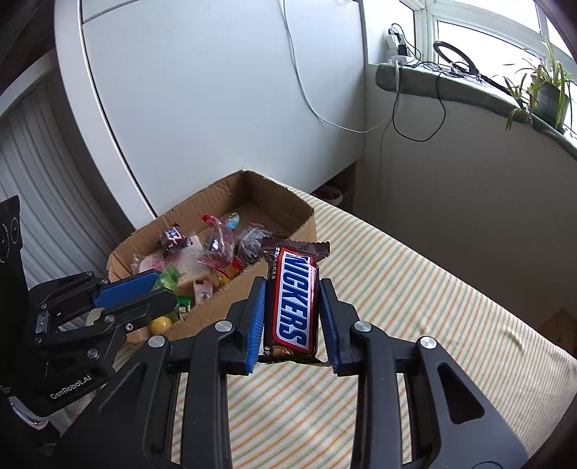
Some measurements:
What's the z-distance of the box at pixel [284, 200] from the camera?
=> 29.8 cm.
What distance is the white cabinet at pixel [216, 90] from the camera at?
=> 28.8 cm.
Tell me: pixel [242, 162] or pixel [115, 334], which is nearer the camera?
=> Pixel [115, 334].
